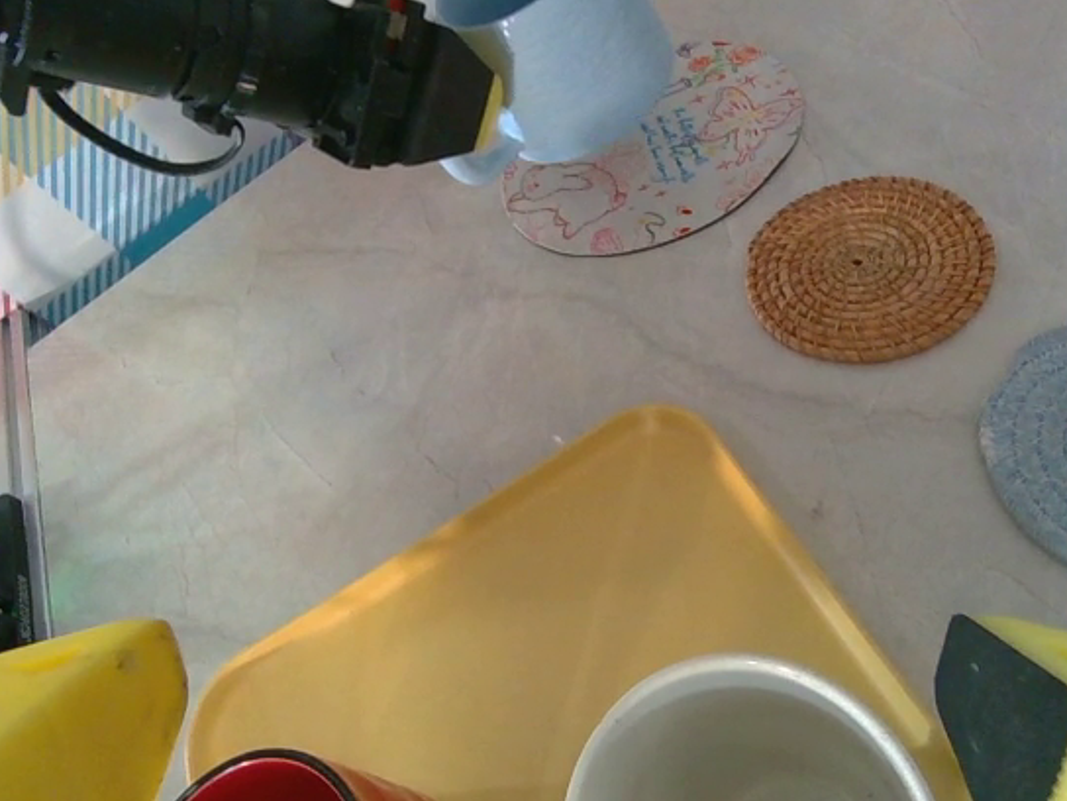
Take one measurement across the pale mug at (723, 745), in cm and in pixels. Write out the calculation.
Real size ≈ 7.1 cm
Edge pixels: (587, 745), (901, 745)
Size in pixels = 901 - 587 = 314 px
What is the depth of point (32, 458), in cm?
51.9
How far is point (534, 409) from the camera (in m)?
0.38
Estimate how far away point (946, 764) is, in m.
0.24
